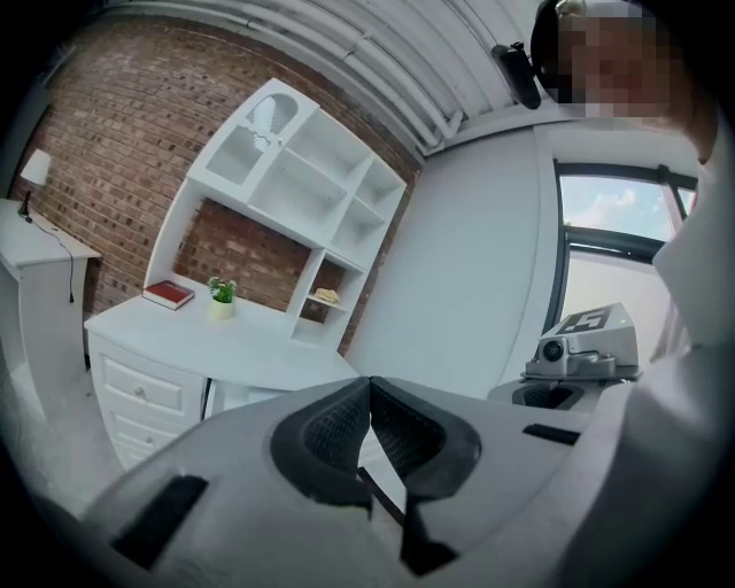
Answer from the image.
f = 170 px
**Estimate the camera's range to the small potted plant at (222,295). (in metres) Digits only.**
0.64

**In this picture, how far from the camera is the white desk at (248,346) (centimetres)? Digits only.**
59

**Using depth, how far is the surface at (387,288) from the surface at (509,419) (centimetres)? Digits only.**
130

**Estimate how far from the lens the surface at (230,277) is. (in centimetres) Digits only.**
85

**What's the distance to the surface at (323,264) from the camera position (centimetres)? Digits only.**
114

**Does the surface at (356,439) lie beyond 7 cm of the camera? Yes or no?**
yes

